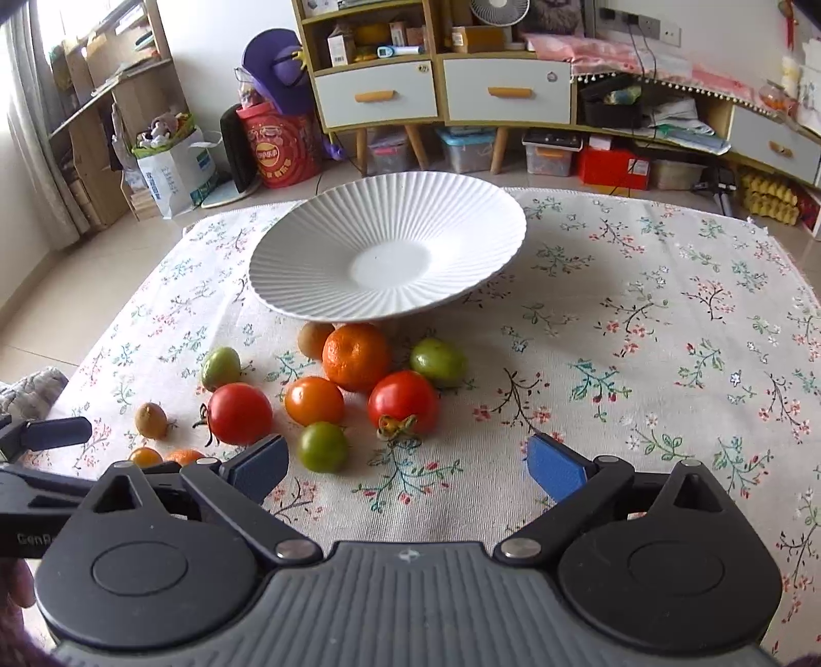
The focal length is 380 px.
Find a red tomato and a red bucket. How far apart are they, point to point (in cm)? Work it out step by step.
Red tomato: pixel (403, 394), depth ≈ 18.7 cm
Red bucket: pixel (283, 142), depth ≈ 113.8 cm
Difference in the image plane ≈ 85.3 cm
Depth difference = 113.8 − 18.7 = 95.1 cm
Distance = √(difference in the image plane² + depth difference²) = √(85.3² + 95.1²) = 127.8 cm
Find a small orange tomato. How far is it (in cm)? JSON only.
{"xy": [312, 399], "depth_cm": 20.1}
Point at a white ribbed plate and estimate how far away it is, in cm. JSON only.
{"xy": [391, 244], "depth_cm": 31.2}
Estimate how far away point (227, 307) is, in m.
0.304
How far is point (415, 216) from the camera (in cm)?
32.0
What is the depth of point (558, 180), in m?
1.031
